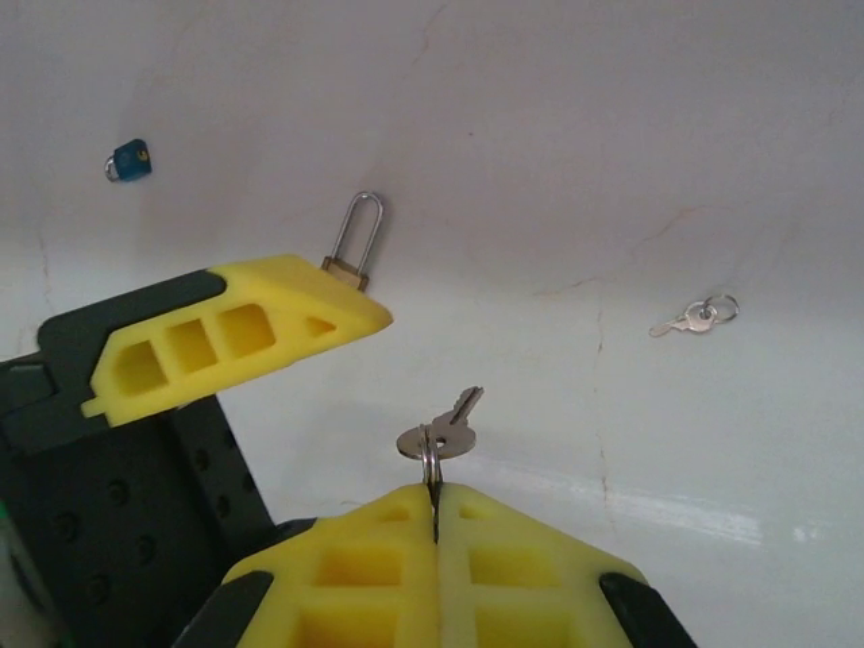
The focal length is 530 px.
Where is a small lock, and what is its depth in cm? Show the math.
Position in the image: (130, 161)
Edge pixels: (121, 146), (132, 180)
Size in pixels = √((132 − 121)² + (180 − 146)²) = 36 px
Actual size ≈ 2.5 cm
Distance = focal length × actual size ÷ size in pixels = 530 × 2.5 ÷ 36 = 36.8 cm
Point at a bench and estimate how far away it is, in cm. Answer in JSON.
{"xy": [540, 108], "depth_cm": 27.2}
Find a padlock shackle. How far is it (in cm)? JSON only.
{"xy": [357, 230], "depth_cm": 32.5}
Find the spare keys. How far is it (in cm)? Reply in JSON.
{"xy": [695, 317], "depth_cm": 25.5}
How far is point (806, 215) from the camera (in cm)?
23.2
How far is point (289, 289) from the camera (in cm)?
11.6
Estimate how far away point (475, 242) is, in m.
0.295
